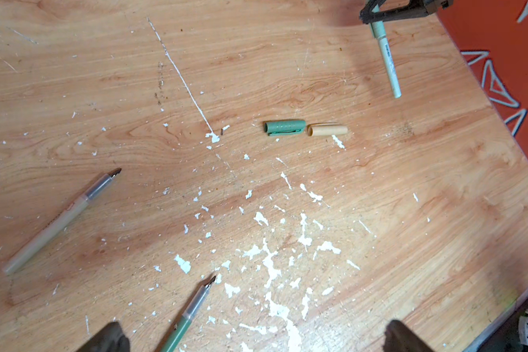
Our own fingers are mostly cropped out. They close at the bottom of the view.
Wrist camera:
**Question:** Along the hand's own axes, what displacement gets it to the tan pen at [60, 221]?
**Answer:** left by 6.8 inches, down by 1.9 inches and forward by 5.5 inches

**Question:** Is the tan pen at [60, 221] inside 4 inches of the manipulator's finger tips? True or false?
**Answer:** false

